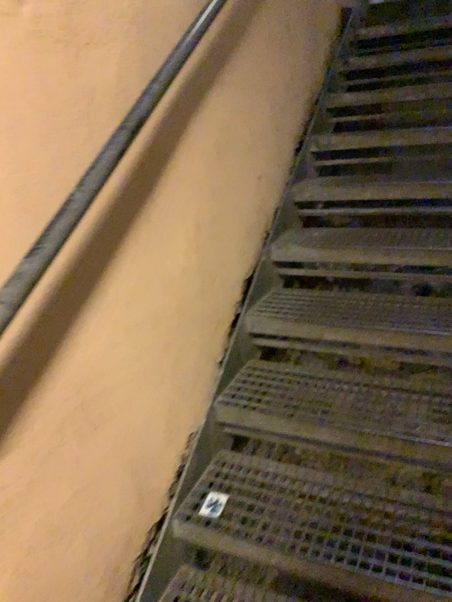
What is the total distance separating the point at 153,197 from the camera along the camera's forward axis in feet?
4.18

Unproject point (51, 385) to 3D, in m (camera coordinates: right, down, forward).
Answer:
(-0.34, 0.18, 0.97)

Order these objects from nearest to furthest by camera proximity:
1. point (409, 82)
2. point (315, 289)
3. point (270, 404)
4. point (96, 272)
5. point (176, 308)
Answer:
1. point (96, 272)
2. point (176, 308)
3. point (270, 404)
4. point (315, 289)
5. point (409, 82)

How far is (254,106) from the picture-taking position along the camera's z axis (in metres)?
1.87

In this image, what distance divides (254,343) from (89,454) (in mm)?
729

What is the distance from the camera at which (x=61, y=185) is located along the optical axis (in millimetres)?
983

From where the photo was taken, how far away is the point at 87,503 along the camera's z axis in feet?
3.56

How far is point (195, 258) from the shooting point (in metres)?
1.50

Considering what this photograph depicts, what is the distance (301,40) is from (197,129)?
1198mm

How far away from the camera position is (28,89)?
90 centimetres

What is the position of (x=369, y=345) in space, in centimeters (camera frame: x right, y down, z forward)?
(44, 16, 153)

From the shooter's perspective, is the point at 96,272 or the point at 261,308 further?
the point at 261,308

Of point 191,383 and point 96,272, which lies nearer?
point 96,272

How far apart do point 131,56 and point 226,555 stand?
4.42ft

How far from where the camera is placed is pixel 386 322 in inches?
64.3

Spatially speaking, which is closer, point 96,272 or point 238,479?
point 96,272

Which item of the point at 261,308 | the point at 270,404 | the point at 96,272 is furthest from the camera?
the point at 261,308

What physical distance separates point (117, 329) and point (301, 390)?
68 cm

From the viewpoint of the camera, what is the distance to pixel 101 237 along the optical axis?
3.60ft

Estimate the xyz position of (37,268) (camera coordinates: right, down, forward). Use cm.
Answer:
(-31, -4, 84)

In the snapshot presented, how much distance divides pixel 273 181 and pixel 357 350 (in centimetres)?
84

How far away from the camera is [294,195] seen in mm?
2078

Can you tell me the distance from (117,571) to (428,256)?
1319mm
